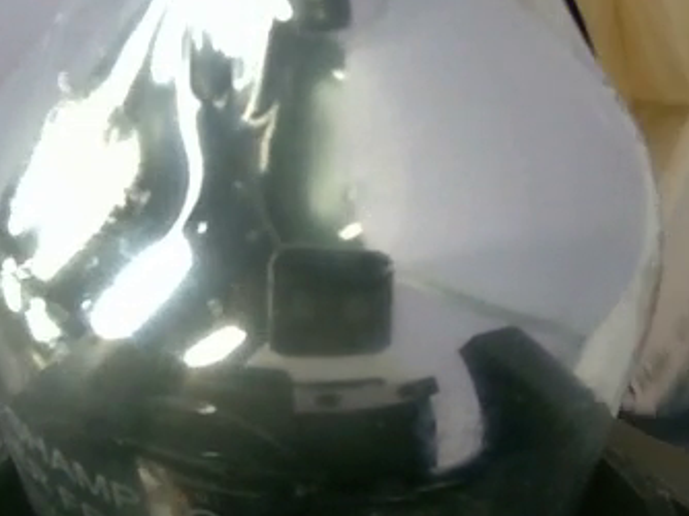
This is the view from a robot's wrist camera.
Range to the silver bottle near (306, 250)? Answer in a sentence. The silver bottle near (306, 250) appears at a camera distance of 7.0 centimetres.
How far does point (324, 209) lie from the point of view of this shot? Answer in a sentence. The depth of point (324, 209) is 7.1 centimetres.
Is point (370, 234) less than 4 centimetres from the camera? No.
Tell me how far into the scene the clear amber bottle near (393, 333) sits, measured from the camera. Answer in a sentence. I'd need a view that shows the clear amber bottle, and this one doesn't.
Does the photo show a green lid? No.
